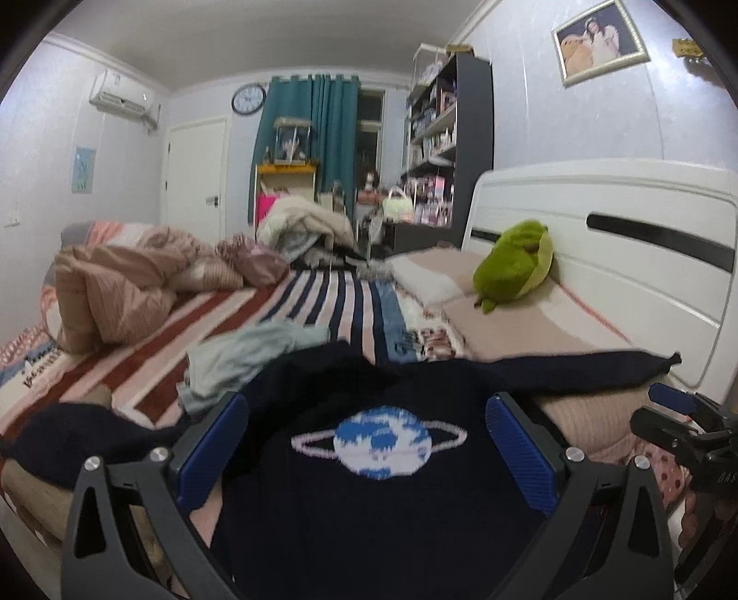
Query: In three-dimensional space, how far apart are the pale blue garment seen at x=245, y=356 and the spot at pixel x=547, y=497? [millimetres]
(Use 'can't see it' if it's out of view.)
Result: Roughly 481 mm in a straight line.
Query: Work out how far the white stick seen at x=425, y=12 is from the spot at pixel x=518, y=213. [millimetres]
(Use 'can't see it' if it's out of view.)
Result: can't see it
Query: Does this frame include the striped blanket? Return a boolean.
Result: True
Query: Judge whether the green plush toy lies more than 2000 mm away from the camera. Return a boolean. (Use 'can't see it' if it's out of view.)
Result: False
Query: Need to know if the spot at pixel x=258, y=125 is further from the camera than the spot at pixel x=554, y=379. Return a boolean.
Result: True
Query: Check if the spot at pixel x=570, y=375 is closer to camera than the spot at pixel x=307, y=86. Return a boolean.
Result: True
